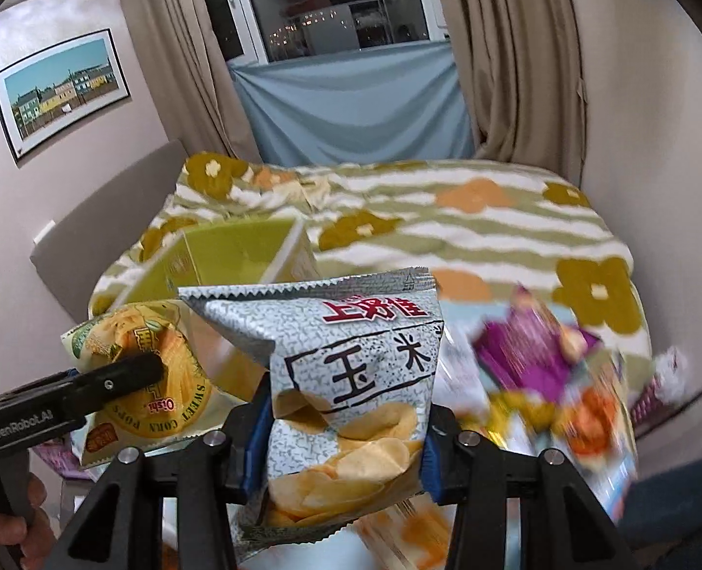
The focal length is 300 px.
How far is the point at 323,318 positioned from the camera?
0.096 m

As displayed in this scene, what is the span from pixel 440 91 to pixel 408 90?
0.519 feet

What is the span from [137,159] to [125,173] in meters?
0.176

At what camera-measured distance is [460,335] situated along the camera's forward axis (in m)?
0.281

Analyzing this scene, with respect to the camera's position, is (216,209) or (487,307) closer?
(487,307)

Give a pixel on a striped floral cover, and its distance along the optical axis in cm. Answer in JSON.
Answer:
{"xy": [435, 216], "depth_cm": 85.7}

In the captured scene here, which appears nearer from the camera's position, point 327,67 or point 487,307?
point 487,307

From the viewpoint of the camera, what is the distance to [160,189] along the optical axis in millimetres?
1257

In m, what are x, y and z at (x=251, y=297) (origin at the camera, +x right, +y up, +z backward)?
(-0.034, -0.004, -0.098)

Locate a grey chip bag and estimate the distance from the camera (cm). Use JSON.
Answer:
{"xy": [352, 382], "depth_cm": 8.6}

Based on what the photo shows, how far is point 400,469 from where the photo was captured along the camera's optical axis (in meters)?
0.074

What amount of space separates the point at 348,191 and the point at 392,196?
17.9cm

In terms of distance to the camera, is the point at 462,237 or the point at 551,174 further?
the point at 551,174

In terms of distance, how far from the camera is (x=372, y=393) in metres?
0.088

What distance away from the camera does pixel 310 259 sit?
1.332 ft

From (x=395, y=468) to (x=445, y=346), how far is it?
208 millimetres

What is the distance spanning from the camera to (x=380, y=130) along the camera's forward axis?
1.418 m

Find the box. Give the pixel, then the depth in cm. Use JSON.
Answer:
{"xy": [235, 256], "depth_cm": 47.2}

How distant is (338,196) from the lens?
1.094 m

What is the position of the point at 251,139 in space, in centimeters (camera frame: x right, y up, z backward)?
(-52.0, 78.9, -141.3)
